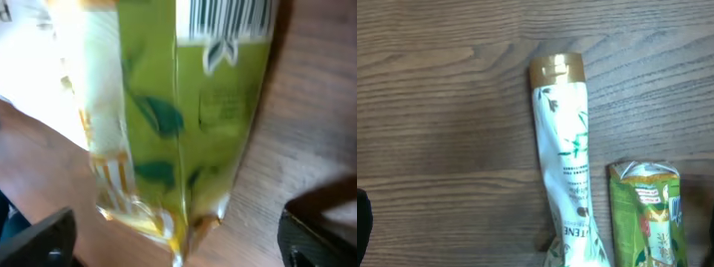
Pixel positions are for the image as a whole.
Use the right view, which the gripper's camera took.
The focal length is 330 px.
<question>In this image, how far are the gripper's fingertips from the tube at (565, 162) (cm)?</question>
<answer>16.8 centimeters</answer>
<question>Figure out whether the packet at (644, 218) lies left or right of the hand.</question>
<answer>right</answer>
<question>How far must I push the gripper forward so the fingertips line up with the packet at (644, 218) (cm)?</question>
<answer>12.1 centimeters</answer>
